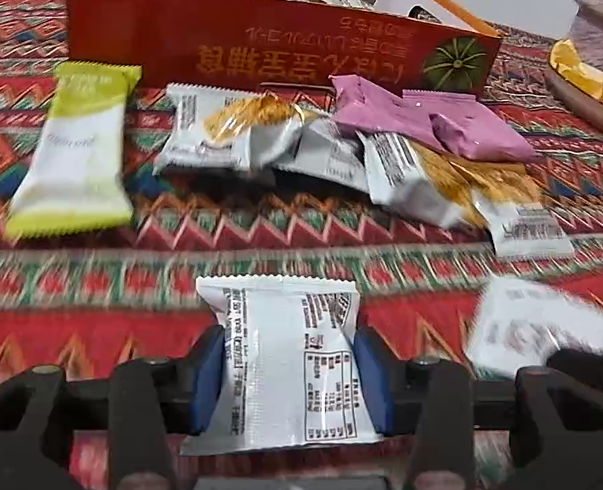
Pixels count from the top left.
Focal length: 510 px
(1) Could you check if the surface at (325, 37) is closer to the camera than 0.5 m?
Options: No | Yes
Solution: Yes
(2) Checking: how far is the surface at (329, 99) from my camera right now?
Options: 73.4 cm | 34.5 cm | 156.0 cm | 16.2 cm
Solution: 34.5 cm
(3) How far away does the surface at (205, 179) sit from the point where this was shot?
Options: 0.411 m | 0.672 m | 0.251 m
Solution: 0.251 m
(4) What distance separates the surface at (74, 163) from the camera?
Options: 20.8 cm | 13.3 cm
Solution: 20.8 cm
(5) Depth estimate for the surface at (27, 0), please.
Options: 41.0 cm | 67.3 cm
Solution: 41.0 cm
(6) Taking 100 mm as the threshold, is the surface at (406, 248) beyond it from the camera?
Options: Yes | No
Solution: Yes
